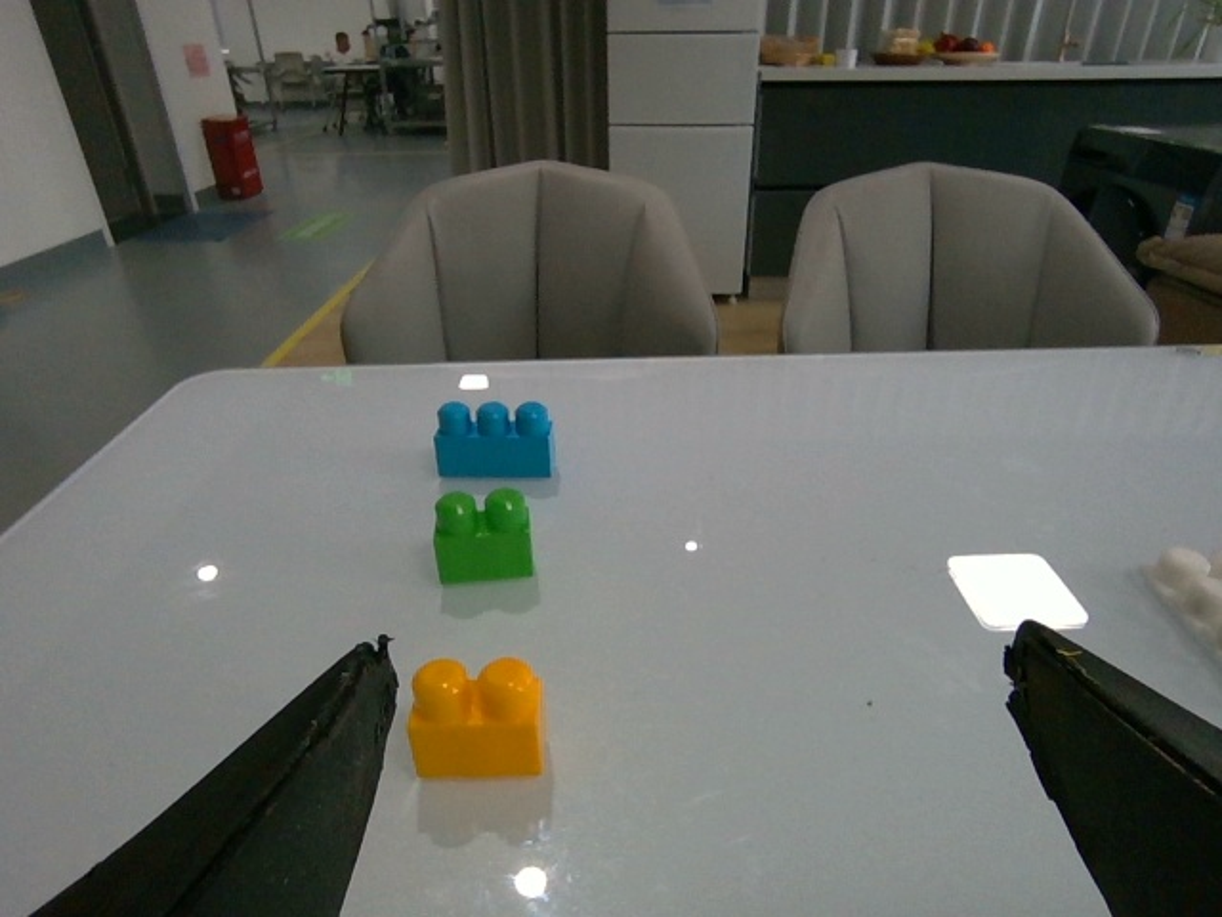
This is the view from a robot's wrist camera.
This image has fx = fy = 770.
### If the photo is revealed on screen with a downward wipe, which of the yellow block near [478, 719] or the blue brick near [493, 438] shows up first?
the blue brick

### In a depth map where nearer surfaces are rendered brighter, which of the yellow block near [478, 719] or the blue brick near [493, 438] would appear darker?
the blue brick

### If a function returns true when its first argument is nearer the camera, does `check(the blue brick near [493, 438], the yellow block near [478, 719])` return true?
no

